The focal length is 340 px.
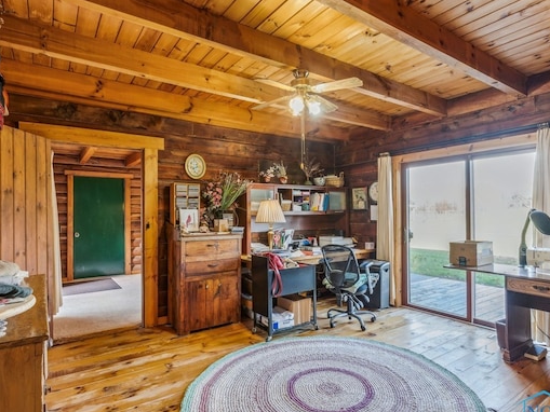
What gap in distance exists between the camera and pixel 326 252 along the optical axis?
3.65m

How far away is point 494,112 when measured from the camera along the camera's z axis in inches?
137

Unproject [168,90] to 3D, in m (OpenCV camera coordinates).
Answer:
(-1.12, -1.23, 3.67)

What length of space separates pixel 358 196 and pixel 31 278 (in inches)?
157

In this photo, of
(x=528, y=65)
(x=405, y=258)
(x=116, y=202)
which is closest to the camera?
(x=528, y=65)

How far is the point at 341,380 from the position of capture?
2.51 metres

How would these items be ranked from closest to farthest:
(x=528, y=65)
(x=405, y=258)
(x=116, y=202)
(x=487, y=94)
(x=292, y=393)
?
(x=292, y=393)
(x=528, y=65)
(x=487, y=94)
(x=405, y=258)
(x=116, y=202)

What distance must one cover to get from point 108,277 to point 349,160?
5308 mm

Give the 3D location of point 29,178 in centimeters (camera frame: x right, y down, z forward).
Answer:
(-215, -24, 310)

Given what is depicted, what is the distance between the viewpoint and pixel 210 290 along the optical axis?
3742mm

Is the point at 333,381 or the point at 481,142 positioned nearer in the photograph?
the point at 333,381

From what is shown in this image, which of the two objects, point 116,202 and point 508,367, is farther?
point 116,202

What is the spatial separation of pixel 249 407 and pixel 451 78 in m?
3.31

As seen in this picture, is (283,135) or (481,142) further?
(283,135)

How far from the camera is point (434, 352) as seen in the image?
2980 mm

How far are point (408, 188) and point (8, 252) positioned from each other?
14.3ft

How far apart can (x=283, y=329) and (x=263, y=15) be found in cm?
283

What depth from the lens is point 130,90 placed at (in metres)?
3.50

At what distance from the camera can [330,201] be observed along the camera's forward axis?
5017 millimetres

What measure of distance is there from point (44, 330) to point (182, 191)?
2949mm

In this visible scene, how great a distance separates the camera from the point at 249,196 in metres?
4.23

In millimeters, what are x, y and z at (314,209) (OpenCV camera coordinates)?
(577, 57, 4793)

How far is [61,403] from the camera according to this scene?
2.36 m
